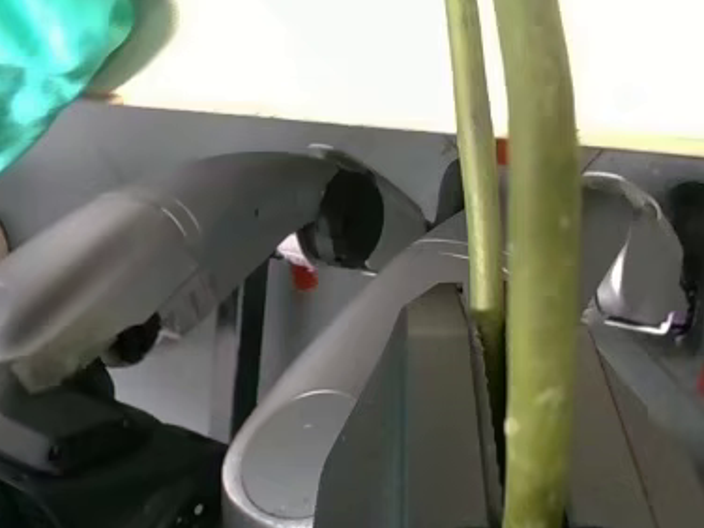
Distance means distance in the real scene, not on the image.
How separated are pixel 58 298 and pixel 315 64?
0.807ft

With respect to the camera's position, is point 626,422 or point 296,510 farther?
point 296,510

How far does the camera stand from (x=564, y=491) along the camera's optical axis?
0.06 m

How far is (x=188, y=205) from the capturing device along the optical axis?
462 mm

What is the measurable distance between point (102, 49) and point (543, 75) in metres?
0.18

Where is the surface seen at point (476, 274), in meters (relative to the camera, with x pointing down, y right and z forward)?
(0.001, 0.014, 0.083)

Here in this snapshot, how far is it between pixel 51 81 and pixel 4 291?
0.21 metres

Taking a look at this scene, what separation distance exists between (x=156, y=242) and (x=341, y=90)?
258 millimetres

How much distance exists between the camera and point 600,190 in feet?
1.46

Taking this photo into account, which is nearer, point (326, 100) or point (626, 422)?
point (626, 422)

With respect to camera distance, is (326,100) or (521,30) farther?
(326,100)

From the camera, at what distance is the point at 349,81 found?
0.673 feet

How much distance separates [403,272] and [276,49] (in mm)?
160

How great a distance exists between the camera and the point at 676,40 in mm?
166

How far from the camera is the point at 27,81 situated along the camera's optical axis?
0.21 meters

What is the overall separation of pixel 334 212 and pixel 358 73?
0.40 m

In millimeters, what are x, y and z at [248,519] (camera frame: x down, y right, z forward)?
(88, -35, 260)

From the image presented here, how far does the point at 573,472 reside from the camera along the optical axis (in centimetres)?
6.4

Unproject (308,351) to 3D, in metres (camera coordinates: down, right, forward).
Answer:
(0.037, -0.018, 0.320)

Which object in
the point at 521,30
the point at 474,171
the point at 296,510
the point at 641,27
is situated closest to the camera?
the point at 521,30

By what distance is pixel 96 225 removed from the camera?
42.9cm

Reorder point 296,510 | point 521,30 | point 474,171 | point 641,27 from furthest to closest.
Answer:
point 296,510 → point 641,27 → point 474,171 → point 521,30

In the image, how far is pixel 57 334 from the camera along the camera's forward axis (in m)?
0.39
